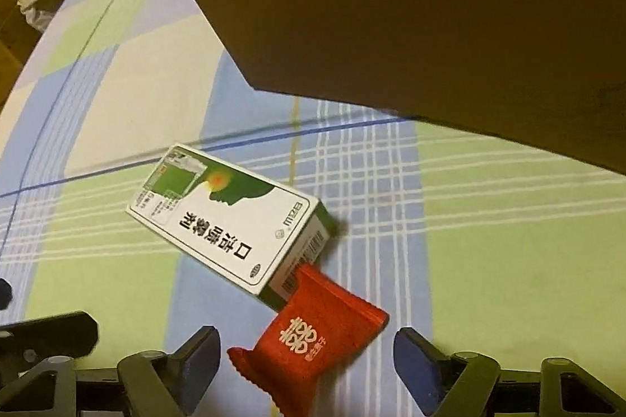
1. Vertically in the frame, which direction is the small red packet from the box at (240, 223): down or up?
down
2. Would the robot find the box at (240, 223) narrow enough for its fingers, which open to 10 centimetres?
yes
